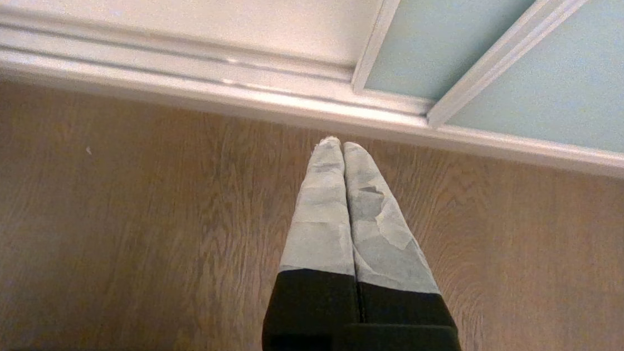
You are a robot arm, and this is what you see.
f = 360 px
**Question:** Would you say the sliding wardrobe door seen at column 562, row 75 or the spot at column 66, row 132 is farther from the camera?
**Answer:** spot at column 66, row 132

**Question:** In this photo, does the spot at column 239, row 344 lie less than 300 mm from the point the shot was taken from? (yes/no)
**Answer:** No

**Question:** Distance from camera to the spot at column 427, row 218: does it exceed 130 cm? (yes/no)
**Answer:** No

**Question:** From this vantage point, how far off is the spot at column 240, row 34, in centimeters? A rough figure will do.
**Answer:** 64

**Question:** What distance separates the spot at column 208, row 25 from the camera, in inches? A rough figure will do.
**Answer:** 25

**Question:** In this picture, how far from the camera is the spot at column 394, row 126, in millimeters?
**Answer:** 647

